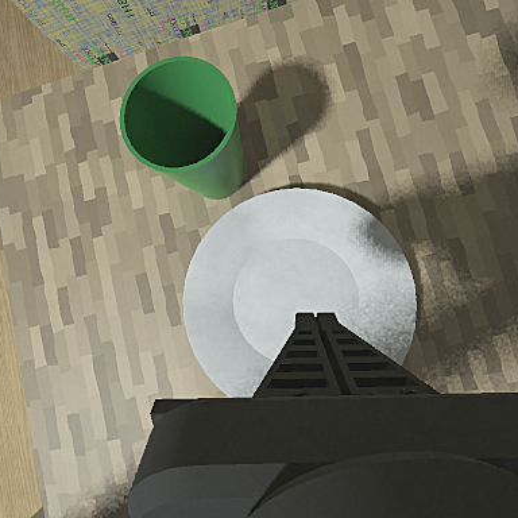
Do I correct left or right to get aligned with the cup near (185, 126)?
Left.
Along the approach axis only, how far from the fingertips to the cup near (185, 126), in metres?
0.126 metres.
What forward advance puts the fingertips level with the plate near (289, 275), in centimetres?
9.4 centimetres.
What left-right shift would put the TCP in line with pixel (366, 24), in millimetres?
Right: 74 millimetres.
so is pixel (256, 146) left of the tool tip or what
Yep.
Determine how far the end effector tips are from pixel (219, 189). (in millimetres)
133 millimetres.
